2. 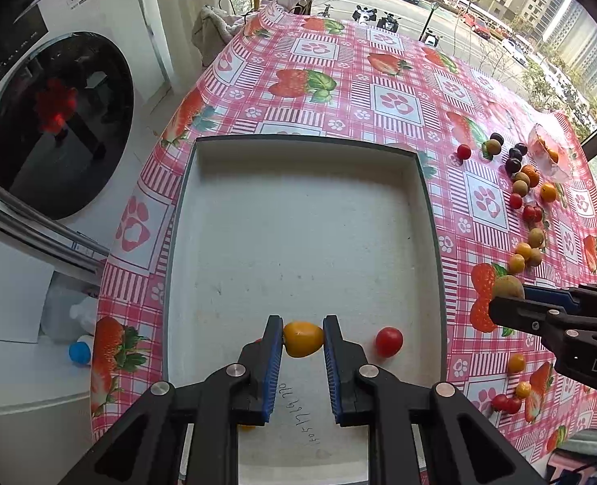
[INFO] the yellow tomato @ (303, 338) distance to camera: 110 millimeters.
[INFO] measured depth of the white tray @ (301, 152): 225 millimeters.
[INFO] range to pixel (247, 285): 195 millimeters.
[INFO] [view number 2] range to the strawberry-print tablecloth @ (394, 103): 286 millimeters.
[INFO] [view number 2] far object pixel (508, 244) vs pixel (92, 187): Pixel (92, 187).
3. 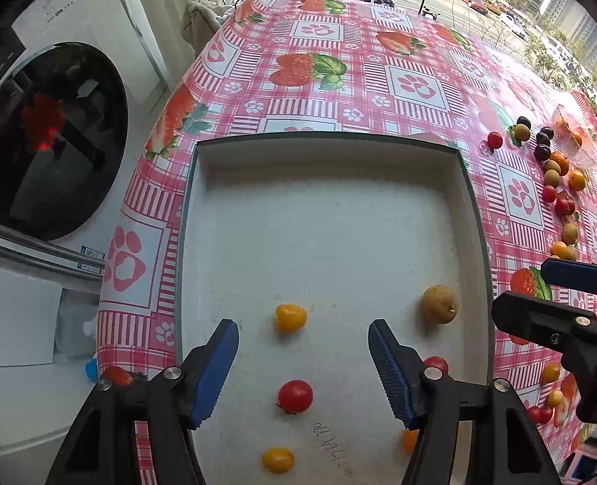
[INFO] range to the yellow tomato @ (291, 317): 149 millimeters.
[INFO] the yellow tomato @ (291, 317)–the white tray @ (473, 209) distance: 157 millimeters.
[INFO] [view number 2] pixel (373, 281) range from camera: 203 millimeters.
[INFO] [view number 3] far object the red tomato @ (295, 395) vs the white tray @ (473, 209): The white tray.
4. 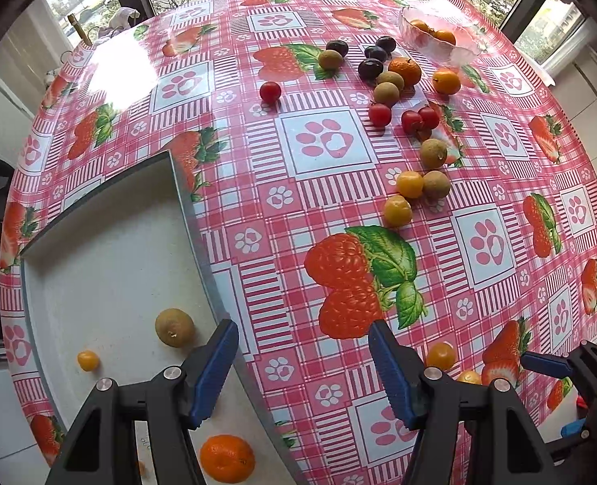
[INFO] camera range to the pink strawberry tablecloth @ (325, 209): 186 millimeters.
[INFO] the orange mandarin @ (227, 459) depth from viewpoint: 111 millimeters.
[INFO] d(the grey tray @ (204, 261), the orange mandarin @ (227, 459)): 137 millimeters.
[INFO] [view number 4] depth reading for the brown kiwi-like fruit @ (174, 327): 136 millimeters.
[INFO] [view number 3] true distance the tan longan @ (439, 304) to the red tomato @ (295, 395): 110 millimeters.
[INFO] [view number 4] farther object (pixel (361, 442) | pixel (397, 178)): Pixel (397, 178).
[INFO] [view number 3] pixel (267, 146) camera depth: 176 millimeters.
